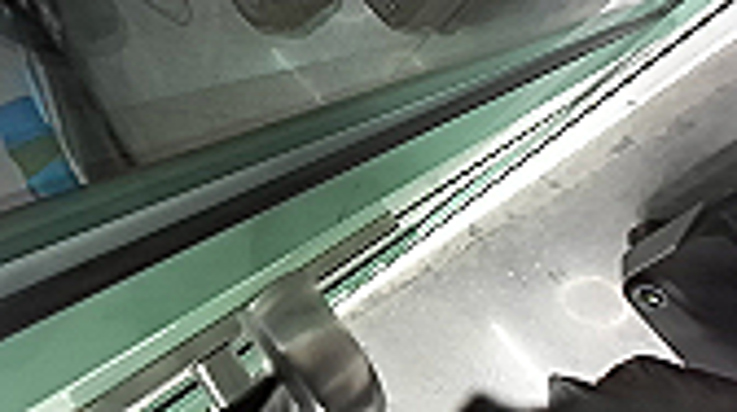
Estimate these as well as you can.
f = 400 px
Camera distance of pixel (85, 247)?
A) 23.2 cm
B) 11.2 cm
B) 11.2 cm
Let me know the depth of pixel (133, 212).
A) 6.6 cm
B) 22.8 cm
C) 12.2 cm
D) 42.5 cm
C) 12.2 cm
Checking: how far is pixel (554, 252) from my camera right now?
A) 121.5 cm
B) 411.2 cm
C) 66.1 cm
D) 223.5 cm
A) 121.5 cm
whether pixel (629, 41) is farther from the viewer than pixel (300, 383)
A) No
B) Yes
B) Yes
